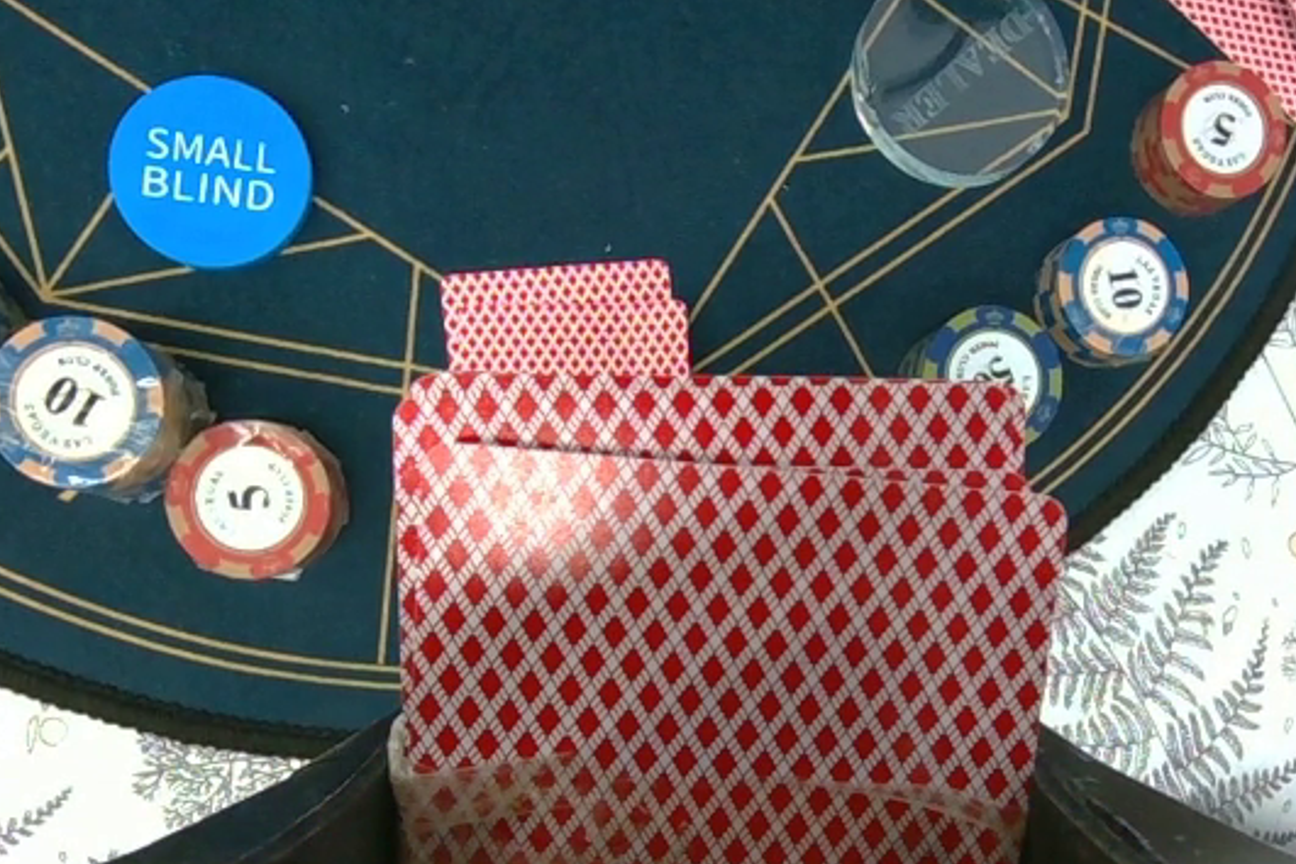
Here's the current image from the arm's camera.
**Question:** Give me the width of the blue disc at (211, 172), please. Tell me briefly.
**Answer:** Maybe 0.050 metres.

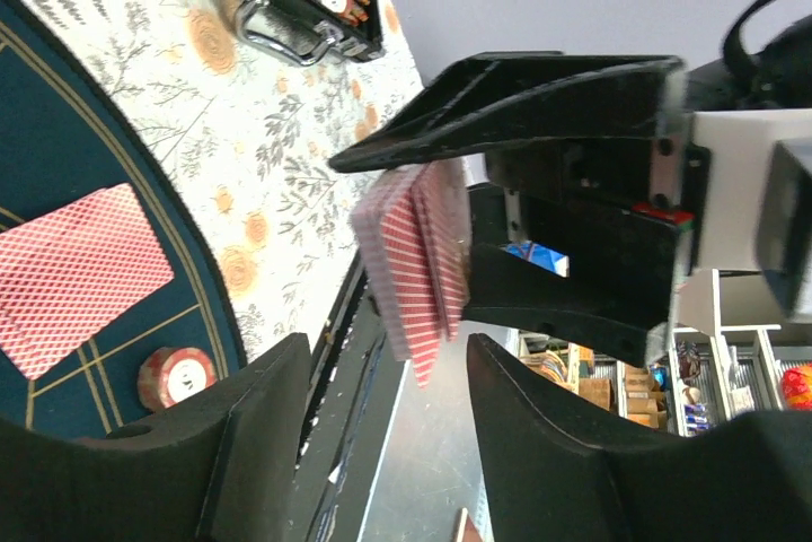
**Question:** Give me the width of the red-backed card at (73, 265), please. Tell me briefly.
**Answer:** Maybe 0.086 metres.

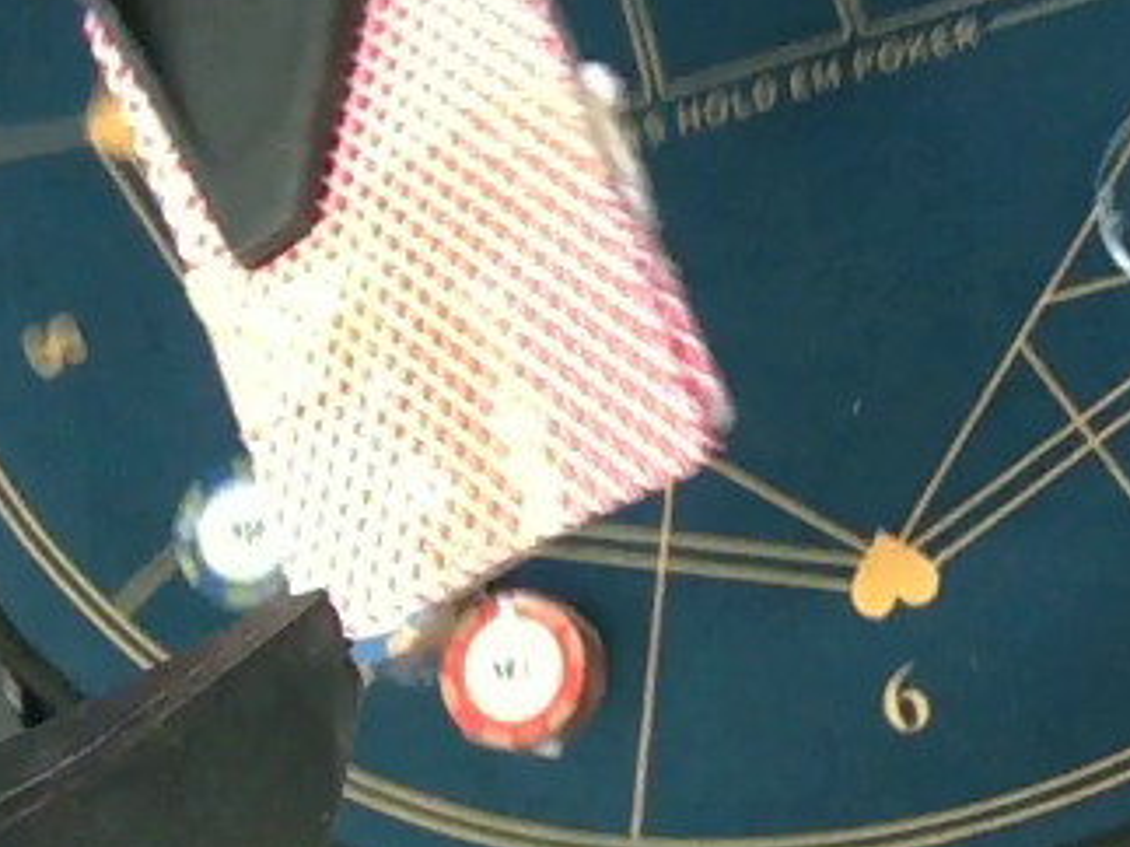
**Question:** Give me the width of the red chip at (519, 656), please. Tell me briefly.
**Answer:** Maybe 0.043 metres.

